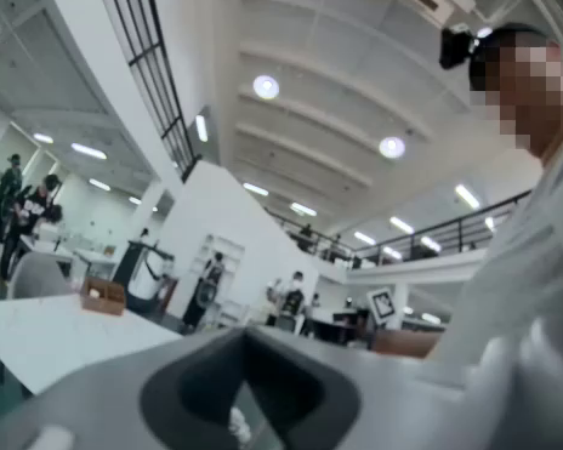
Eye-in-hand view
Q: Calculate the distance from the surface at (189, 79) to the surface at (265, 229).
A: approx. 12.2 ft
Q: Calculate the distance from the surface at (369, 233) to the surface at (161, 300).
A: approx. 29.8 ft
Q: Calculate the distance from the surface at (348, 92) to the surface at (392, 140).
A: approx. 6.0 ft
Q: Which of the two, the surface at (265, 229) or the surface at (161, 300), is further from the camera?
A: the surface at (265, 229)
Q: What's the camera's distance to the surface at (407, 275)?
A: approx. 12.7 ft
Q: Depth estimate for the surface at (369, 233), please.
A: approx. 29.4 ft
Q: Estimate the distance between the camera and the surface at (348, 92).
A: approx. 14.3 ft
